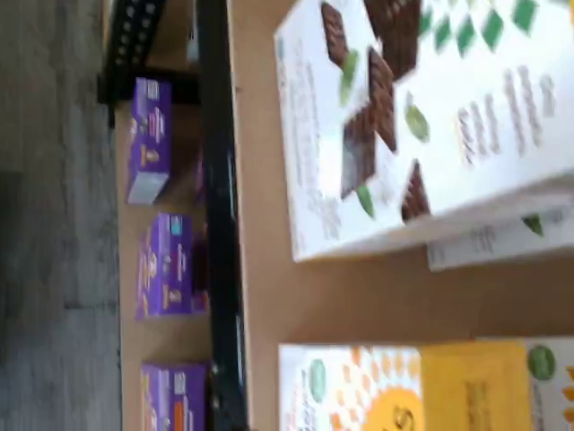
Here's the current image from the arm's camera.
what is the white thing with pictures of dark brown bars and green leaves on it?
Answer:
a cardboard box
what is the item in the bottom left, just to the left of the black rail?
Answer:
a purple box
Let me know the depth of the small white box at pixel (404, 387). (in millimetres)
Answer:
Approx. 182 mm
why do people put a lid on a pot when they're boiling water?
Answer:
the lid keeps the heat in, so the water boils faster.
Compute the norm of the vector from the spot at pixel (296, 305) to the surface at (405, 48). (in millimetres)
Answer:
Approx. 156 mm
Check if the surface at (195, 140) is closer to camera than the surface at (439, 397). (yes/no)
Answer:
No
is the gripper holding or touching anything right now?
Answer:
no gripper shows in the picture, and nothing looks like it's being held.
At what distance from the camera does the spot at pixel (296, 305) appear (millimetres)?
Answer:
Approx. 305 mm
